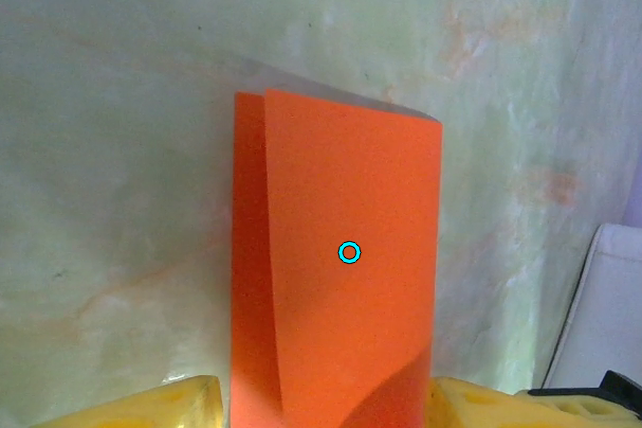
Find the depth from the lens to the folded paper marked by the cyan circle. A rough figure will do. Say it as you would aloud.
Five inches.
